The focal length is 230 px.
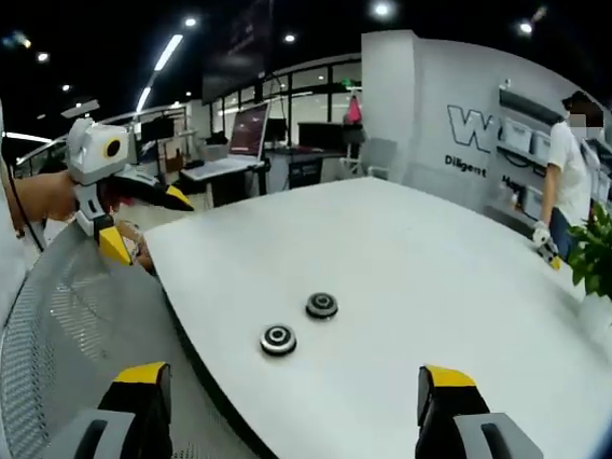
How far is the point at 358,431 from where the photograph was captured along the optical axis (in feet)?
0.49

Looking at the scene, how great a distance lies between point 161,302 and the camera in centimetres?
29.4

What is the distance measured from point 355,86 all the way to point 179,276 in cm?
315.1

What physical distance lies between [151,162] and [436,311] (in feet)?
10.90

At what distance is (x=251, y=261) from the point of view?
15.85 inches

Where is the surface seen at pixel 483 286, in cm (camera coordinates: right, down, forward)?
(37.0, 10.3, 35.8)

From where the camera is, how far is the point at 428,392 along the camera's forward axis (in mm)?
70

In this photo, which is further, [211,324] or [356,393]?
[211,324]

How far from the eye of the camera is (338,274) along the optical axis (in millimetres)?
379

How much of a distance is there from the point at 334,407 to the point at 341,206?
1.879 ft

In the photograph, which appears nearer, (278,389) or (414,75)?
(278,389)

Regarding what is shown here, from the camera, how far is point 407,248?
0.48 meters

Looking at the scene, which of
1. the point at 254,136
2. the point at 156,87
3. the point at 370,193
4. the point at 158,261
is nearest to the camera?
the point at 158,261

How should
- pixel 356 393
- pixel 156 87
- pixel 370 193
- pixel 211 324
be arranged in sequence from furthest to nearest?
pixel 156 87 → pixel 370 193 → pixel 211 324 → pixel 356 393

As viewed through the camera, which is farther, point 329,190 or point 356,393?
point 329,190

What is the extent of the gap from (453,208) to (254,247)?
0.81m

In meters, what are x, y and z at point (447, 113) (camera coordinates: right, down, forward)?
(1.327, -1.127, 1.646)

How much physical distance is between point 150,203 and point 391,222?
56.1cm

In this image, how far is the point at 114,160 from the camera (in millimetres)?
197

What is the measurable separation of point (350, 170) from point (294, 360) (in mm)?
2258

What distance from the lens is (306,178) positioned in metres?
2.11

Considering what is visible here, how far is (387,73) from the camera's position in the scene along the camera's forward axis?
1882 millimetres

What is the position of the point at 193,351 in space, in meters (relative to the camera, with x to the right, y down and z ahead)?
(-0.141, 0.150, 0.230)
